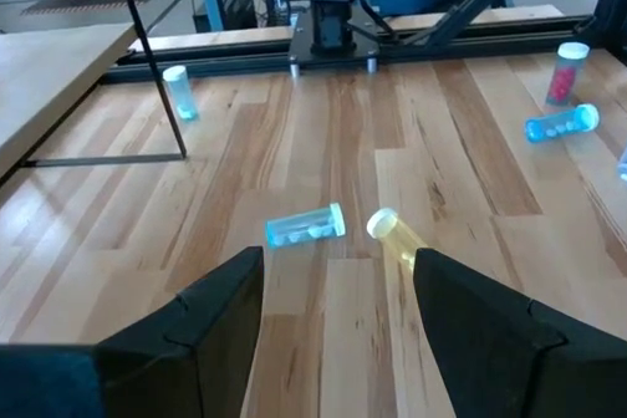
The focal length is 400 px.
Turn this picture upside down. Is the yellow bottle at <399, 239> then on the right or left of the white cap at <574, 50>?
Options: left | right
right
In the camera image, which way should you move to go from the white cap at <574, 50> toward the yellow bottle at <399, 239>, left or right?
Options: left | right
left
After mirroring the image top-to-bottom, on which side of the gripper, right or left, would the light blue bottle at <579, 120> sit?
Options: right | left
right
